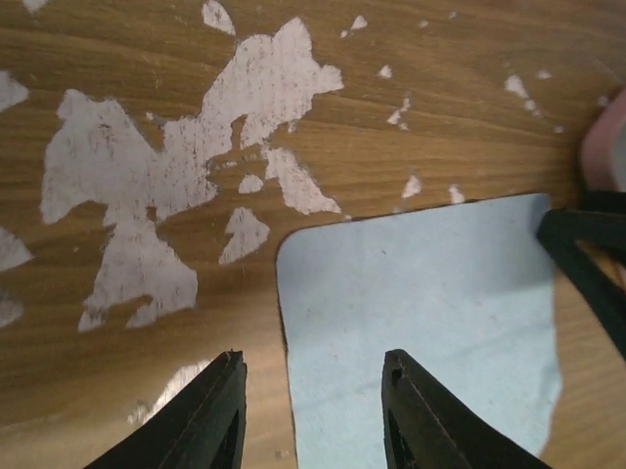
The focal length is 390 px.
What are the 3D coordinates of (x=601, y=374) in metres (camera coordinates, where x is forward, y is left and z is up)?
(0.217, -0.165, -0.078)

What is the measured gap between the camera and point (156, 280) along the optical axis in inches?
4.24

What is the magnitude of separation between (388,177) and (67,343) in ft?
0.366

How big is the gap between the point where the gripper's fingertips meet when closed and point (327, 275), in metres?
0.043

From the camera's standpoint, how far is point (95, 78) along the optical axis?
9.6cm

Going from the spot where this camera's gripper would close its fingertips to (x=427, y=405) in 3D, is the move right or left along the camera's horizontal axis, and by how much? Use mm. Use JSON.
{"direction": "right", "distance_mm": 19}

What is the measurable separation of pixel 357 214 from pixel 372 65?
0.168 ft

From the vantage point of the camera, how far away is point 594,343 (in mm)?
210

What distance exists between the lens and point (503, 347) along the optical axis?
0.579 feet

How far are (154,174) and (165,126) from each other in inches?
0.53

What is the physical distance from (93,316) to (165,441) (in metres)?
0.058

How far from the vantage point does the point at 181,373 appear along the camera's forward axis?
0.113 meters

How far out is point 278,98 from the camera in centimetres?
11.8

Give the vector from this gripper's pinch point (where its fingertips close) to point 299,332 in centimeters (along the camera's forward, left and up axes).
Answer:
(3.4, 0.5, 0.3)

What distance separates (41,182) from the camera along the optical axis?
0.094 meters

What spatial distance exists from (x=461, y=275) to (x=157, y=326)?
118 mm

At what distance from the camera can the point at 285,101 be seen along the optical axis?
119mm

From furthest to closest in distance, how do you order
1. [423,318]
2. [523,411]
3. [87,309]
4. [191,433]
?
[523,411]
[423,318]
[87,309]
[191,433]

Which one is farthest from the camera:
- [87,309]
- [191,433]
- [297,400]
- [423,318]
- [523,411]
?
[523,411]

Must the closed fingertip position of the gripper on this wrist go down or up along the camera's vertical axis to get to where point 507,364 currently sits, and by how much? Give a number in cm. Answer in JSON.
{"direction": "down", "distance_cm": 2.5}

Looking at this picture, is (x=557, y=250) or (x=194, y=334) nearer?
(x=194, y=334)

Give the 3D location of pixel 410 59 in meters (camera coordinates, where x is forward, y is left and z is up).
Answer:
(0.137, -0.036, 0.065)

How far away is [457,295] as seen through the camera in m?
0.160

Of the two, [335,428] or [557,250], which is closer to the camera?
[335,428]

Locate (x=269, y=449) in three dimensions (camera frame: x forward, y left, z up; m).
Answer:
(0.129, 0.014, -0.072)

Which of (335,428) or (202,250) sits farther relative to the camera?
(335,428)
